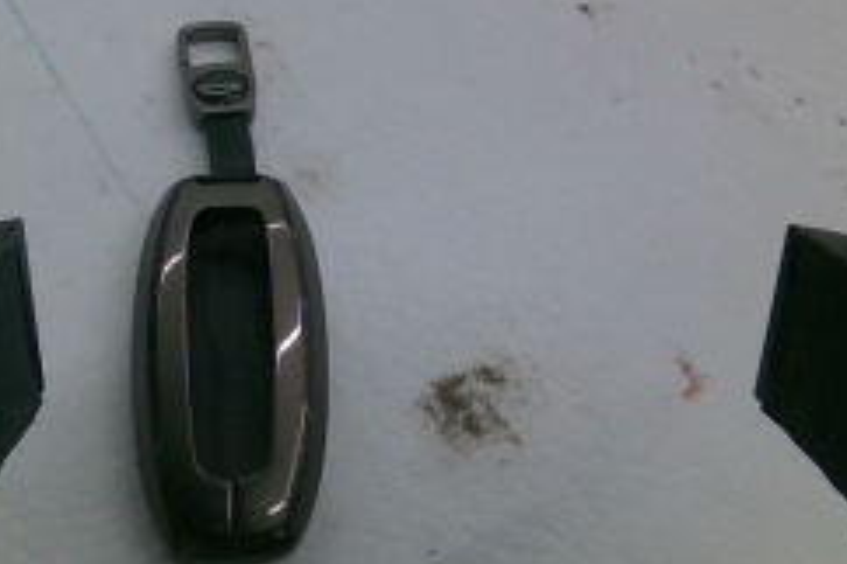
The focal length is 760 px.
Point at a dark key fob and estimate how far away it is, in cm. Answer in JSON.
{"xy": [232, 331], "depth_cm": 16.3}
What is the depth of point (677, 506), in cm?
15.9
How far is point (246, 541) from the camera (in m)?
0.137
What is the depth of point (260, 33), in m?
0.242
